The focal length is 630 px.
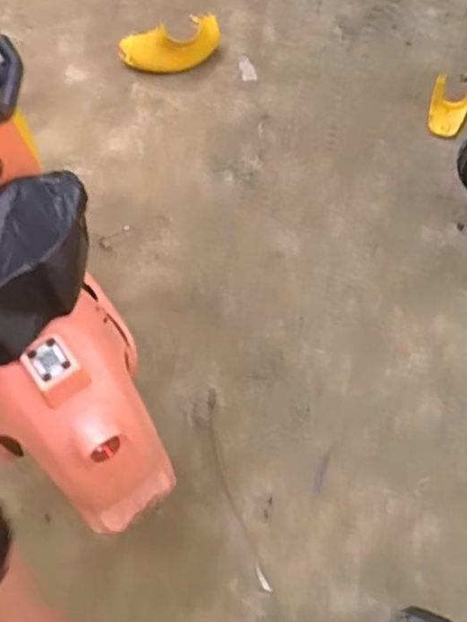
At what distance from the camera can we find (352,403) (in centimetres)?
123.1

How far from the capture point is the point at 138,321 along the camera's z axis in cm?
127.2

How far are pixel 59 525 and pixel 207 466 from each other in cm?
26.4

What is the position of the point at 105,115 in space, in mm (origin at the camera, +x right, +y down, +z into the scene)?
(-345, -524, 1635)

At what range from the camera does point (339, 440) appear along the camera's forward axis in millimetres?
1183

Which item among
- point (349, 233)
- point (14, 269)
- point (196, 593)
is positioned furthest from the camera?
point (349, 233)

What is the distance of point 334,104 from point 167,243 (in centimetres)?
71.5

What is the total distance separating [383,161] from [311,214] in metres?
0.28

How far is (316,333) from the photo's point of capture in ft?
4.33

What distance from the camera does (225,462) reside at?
1.13 metres

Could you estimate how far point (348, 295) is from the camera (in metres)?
1.38

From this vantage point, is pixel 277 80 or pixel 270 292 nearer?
pixel 270 292

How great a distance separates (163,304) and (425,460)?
57.8 centimetres

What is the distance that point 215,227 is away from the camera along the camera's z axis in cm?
146.3

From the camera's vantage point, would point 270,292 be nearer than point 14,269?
No

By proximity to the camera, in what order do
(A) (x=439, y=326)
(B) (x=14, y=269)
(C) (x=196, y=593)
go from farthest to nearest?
(A) (x=439, y=326)
(C) (x=196, y=593)
(B) (x=14, y=269)

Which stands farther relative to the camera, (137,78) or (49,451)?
(137,78)

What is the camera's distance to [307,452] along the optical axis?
1164 millimetres

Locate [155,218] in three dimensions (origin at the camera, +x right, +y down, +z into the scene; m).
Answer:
(-0.180, -0.214, 1.429)

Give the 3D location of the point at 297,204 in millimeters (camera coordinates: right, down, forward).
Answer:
(154, -261, 1516)

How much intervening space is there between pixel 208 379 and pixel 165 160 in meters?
0.63

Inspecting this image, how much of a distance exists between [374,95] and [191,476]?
4.124ft

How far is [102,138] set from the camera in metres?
1.59
